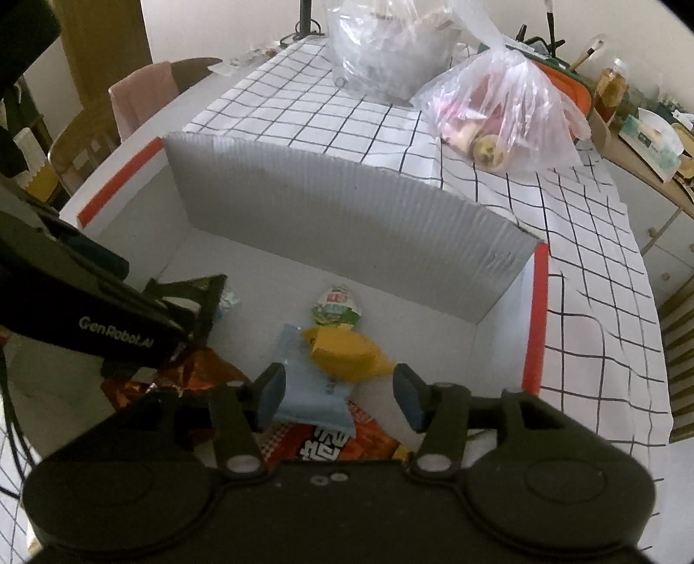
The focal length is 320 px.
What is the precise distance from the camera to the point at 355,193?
190 mm

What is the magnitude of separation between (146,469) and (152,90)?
2.480 feet

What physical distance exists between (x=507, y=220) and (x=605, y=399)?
0.671 feet

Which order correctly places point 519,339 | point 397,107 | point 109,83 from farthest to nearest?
point 109,83
point 397,107
point 519,339

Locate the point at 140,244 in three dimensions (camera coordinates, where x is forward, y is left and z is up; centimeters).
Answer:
(21.8, 15.9, 4.0)

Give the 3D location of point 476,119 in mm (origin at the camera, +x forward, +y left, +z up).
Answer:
(325, -163, 214)

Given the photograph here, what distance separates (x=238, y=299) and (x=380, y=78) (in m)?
0.390

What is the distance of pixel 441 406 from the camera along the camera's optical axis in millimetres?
81

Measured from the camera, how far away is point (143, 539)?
0.103ft

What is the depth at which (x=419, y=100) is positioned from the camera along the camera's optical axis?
391 mm

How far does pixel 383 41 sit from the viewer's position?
0.349 m

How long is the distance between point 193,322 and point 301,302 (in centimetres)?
8.7

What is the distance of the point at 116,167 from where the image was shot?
345 mm

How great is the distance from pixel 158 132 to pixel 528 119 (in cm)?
50.6

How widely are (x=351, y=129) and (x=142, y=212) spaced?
0.939 ft

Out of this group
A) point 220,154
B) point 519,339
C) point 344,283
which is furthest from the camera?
point 344,283

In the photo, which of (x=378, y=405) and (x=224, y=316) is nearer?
(x=378, y=405)

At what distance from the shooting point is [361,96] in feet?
1.452

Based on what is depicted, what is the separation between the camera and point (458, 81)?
0.317 m

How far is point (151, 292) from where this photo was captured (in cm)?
20.8

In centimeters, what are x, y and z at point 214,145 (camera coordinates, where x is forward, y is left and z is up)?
(19.5, 8.8, 10.4)

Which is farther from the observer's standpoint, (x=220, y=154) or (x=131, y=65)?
(x=131, y=65)
